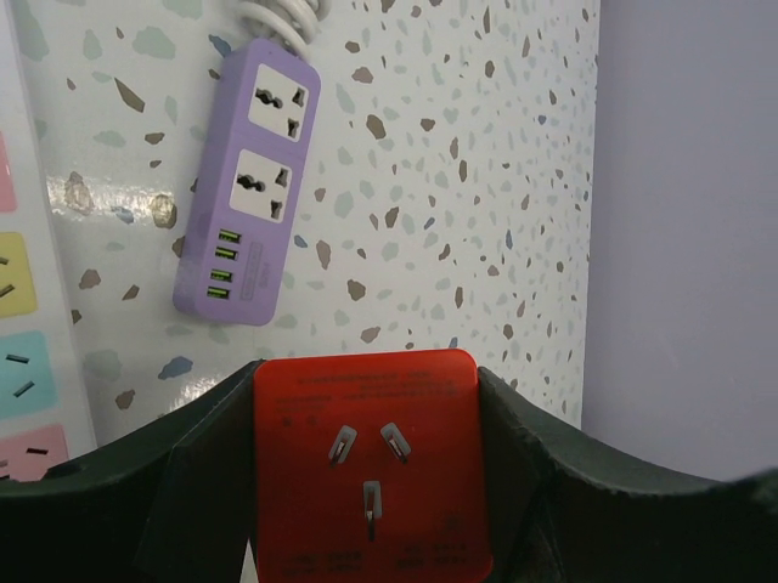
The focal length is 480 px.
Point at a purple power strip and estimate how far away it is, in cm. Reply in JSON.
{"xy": [238, 231], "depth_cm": 26.0}
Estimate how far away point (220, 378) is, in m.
0.29
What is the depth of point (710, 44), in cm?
58.5
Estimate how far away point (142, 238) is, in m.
0.26
